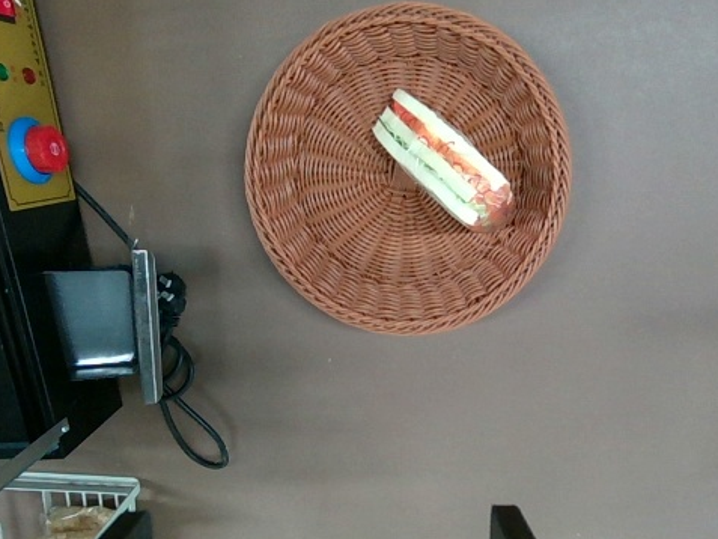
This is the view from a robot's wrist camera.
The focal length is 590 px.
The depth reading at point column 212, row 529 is 0.703 m.
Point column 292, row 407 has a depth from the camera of 0.656 m.
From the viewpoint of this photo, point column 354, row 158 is 0.573 m away.
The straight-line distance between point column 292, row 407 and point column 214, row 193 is 0.247 m.
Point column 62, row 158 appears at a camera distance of 0.568 m.
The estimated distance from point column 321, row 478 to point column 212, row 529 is 0.153 m.
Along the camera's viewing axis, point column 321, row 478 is 0.672 m out.
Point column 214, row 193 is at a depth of 0.611 m.
